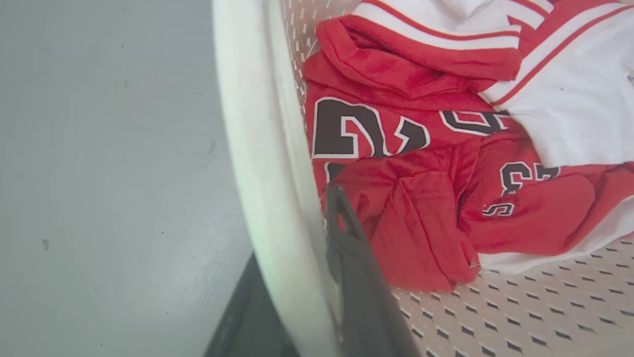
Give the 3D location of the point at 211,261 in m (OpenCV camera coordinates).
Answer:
(-0.095, 0.074, 0.266)

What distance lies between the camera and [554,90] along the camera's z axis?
0.710 feet

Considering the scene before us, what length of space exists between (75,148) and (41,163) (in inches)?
1.41

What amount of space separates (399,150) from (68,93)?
299 millimetres

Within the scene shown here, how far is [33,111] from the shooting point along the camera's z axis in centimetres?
26.6

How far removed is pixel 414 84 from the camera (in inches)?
8.65

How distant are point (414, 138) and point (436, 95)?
1.43 inches

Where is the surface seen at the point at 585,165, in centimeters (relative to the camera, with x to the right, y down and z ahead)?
(20.4, -1.0, 21.8)

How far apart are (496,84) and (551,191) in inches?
3.50

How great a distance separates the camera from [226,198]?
267 millimetres

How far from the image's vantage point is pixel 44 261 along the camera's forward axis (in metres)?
0.265

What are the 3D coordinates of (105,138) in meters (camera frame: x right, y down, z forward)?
(-0.192, -0.036, 0.267)

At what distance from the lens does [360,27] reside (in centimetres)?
21.7

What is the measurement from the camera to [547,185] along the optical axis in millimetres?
215

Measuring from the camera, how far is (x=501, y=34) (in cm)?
20.7

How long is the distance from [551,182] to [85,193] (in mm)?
387

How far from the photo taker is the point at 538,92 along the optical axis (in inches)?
8.55

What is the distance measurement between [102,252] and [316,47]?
0.259 m
